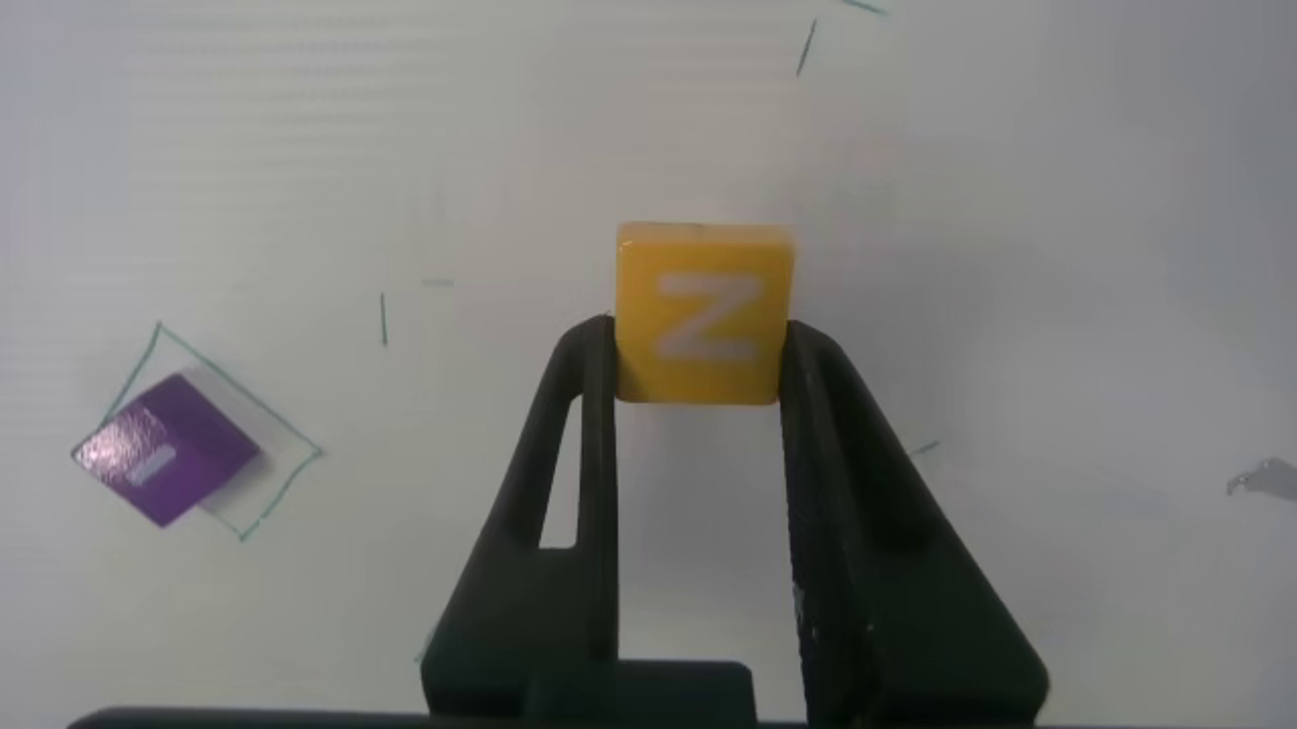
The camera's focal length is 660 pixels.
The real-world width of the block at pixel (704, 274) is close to 1.2 inches.
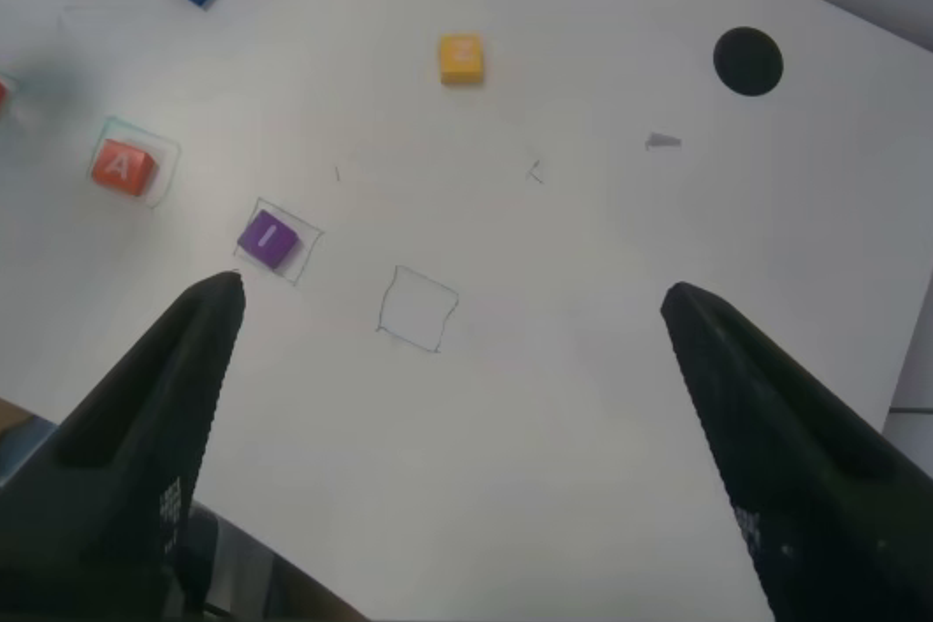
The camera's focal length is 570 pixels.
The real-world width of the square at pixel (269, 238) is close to 1.3 inches.
